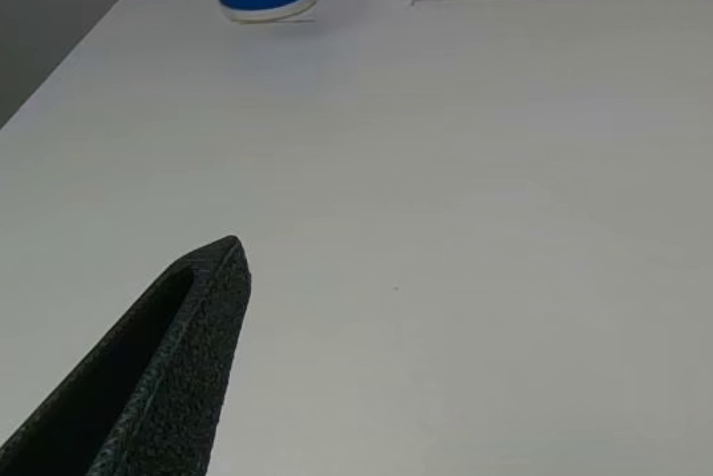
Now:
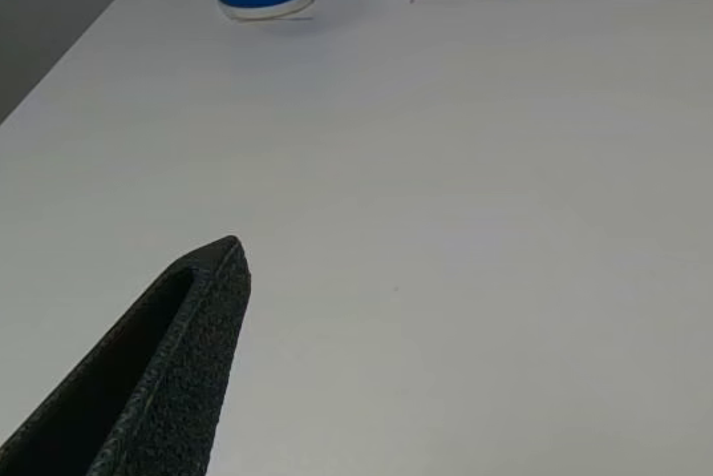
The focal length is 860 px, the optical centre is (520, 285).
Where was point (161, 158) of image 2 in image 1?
[162, 159]
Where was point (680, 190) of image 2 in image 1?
[679, 191]
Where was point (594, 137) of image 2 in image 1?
[593, 138]
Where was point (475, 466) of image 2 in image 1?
[476, 463]
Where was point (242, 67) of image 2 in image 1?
[243, 68]
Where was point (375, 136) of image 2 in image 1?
[375, 137]
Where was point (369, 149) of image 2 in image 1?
[370, 150]
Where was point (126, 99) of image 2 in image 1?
[127, 100]
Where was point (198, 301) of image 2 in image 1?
on the gripper
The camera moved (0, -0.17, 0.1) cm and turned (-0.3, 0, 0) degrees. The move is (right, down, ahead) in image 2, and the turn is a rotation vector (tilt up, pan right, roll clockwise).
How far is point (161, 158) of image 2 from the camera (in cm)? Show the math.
Same point in image 1: (162, 159)
Lens distortion: small
Corrected for the turn = (162, 159) rotated by (0.3, 0, 0) degrees = (162, 154)
Disparity in y = 154 - 158 = -4 px, too small to triangulate
Depth by eye ~ 41.2 cm
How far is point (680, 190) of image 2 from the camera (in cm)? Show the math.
Same point in image 1: (679, 191)
Lens distortion: small
Corrected for the turn = (679, 191) rotated by (0.3, 0, 0) degrees = (679, 186)
Disparity in y = 186 - 190 = -4 px, too small to triangulate
Depth by eye ~ 36.8 cm
